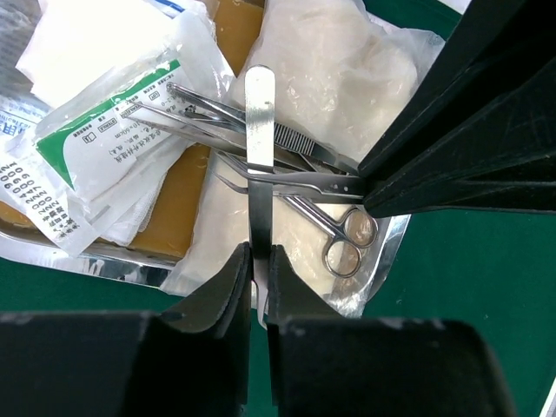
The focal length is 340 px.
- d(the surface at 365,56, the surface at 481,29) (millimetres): 109
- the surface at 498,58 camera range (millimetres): 79
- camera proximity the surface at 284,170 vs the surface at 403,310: surface at 284,170
